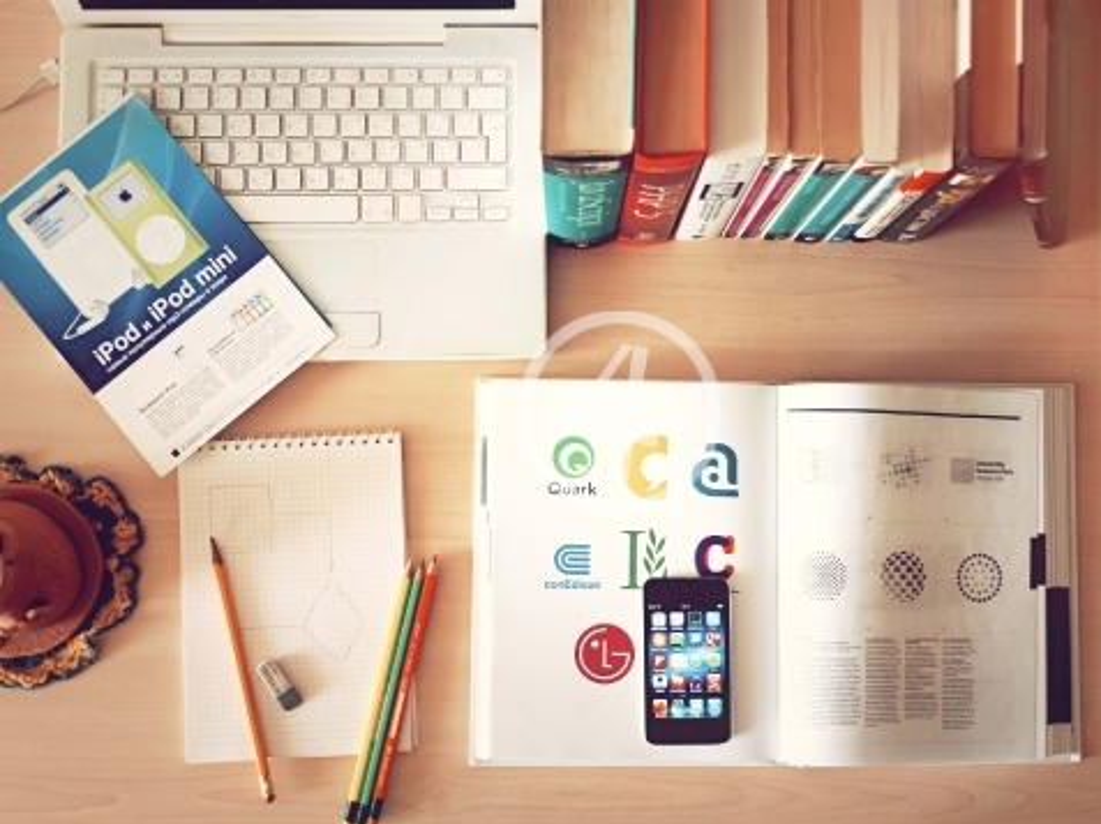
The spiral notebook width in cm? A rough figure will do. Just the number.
14
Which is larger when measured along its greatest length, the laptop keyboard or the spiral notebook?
laptop keyboard
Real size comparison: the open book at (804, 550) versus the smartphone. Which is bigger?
open book
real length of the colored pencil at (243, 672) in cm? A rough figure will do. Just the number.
18
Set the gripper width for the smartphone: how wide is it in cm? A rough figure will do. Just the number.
6
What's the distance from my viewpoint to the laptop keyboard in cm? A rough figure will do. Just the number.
108
